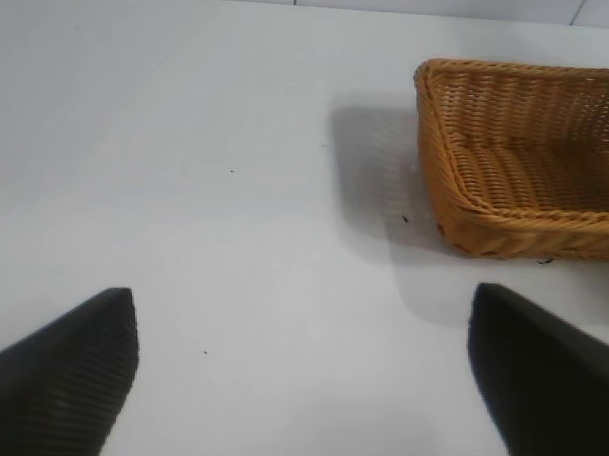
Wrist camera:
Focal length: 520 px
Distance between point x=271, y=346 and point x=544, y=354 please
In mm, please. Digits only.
327

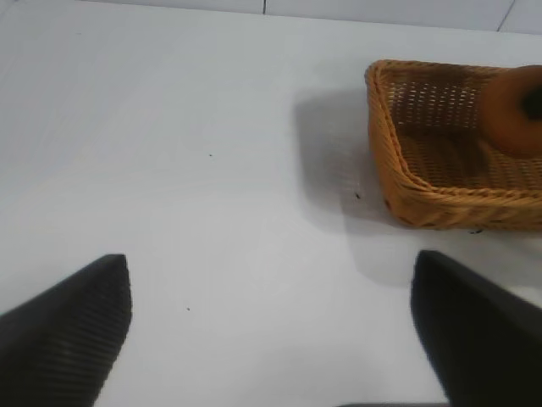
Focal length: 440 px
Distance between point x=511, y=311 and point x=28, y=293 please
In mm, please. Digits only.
411

